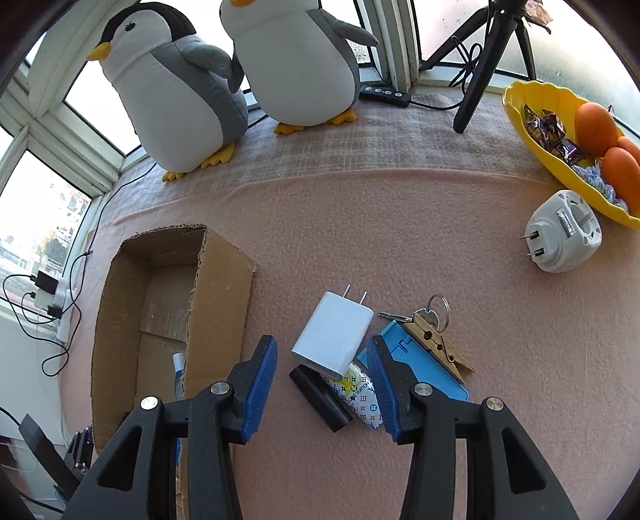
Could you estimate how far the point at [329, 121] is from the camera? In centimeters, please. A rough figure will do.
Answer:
25 cm
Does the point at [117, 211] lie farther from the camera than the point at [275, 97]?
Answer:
Yes
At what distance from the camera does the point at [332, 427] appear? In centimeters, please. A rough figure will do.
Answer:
14 cm
